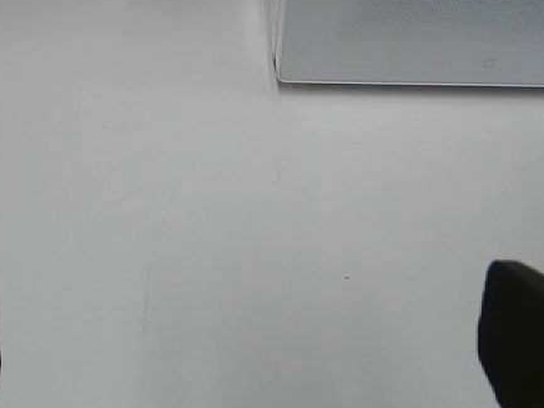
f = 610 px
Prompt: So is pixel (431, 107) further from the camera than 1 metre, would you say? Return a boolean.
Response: False

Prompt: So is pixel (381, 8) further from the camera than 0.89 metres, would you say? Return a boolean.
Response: False

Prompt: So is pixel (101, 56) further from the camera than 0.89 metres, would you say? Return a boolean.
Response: False

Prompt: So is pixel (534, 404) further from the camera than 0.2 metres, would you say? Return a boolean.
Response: False

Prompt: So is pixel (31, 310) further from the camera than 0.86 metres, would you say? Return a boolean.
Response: False

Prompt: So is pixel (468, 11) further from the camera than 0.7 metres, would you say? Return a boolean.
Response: False

